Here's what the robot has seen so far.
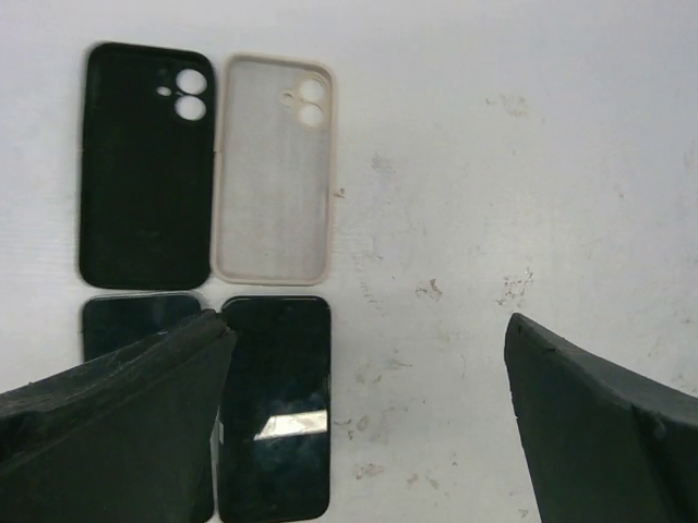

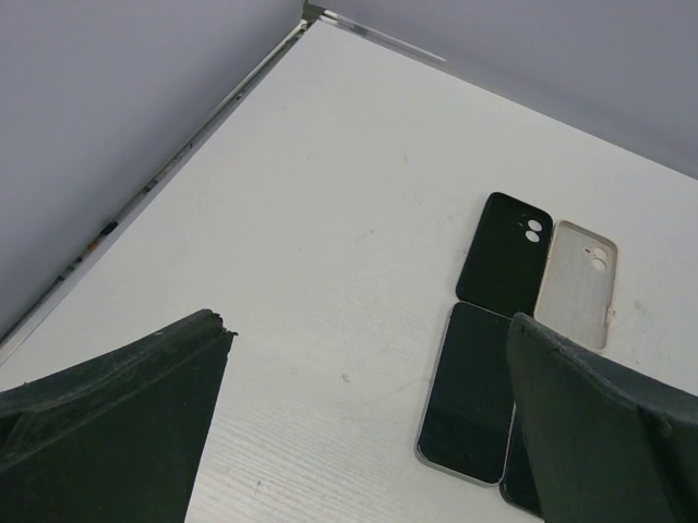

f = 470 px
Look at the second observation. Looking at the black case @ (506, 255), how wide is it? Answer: Around 7.8 cm across.
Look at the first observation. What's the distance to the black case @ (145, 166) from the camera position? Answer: Maybe 29.3 cm.
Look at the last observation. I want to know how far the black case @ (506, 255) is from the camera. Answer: Roughly 47.8 cm.
